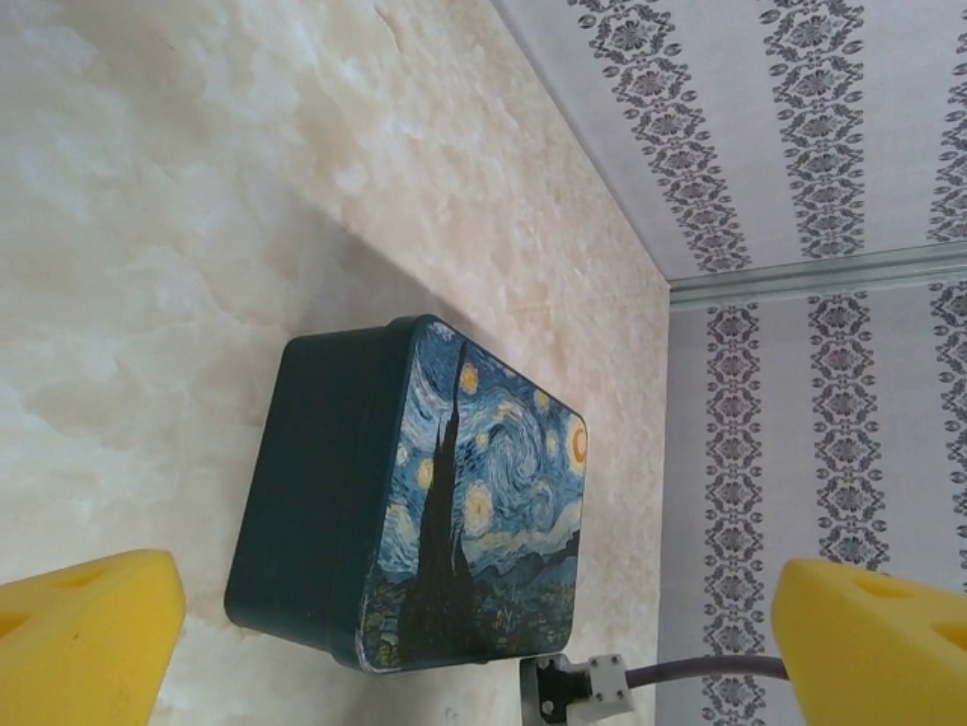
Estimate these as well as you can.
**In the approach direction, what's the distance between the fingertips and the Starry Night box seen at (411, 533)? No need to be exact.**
~10 cm.

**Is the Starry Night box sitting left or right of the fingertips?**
Left.

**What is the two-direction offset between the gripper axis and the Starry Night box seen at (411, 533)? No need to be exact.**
Left: 2 cm; down: 8 cm.

